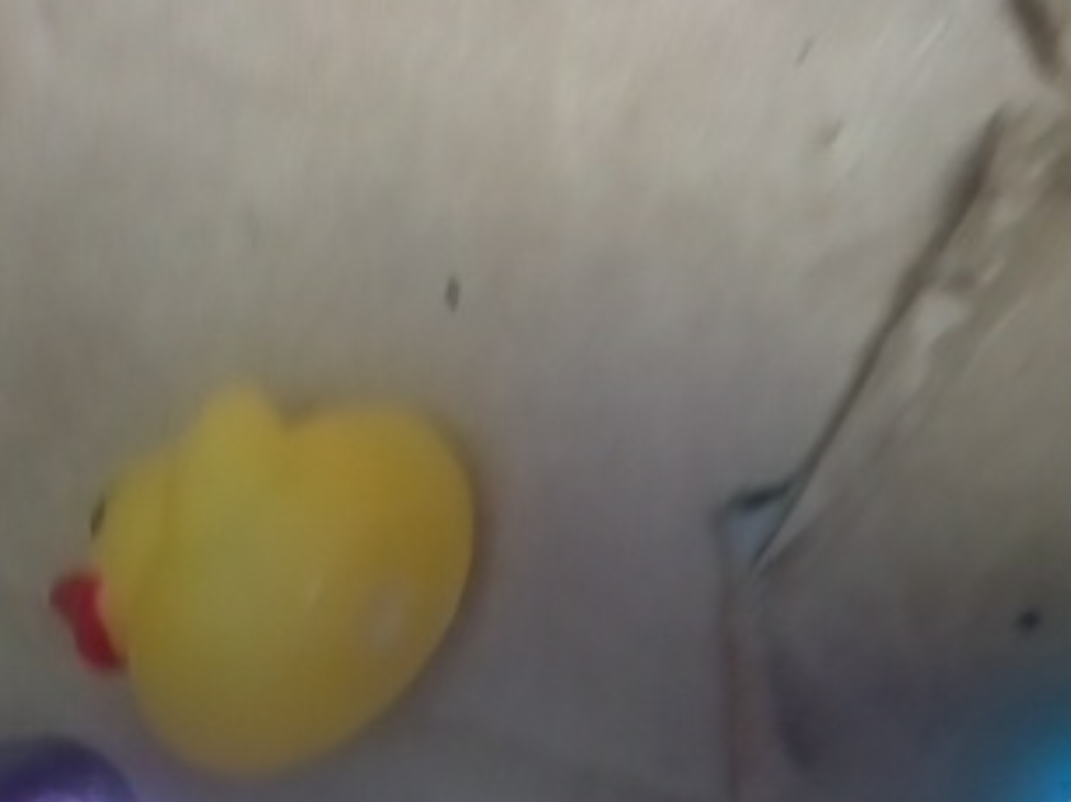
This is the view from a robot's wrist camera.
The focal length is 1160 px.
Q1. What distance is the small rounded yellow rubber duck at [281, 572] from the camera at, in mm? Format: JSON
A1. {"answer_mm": 89}

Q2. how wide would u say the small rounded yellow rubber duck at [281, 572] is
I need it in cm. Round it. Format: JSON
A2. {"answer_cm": 3}

